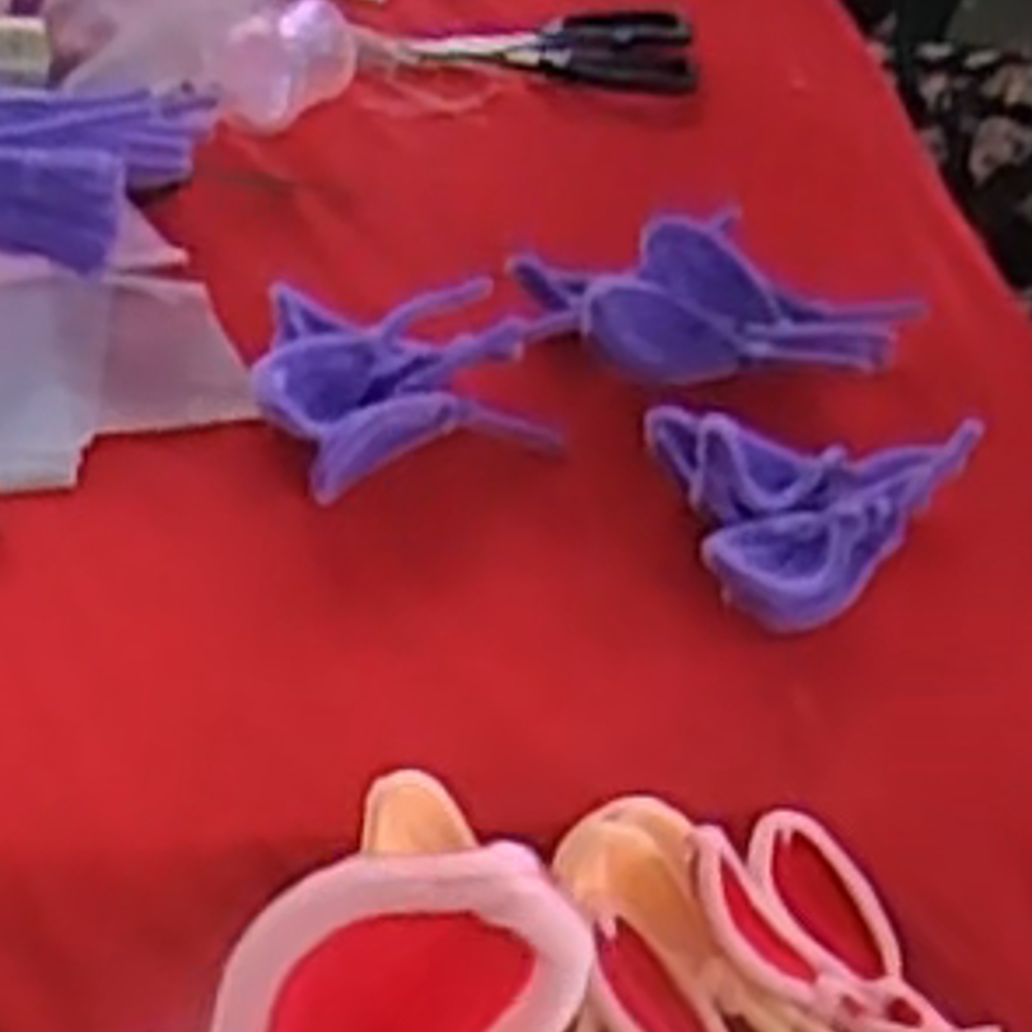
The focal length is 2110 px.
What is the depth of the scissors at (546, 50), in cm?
101.0
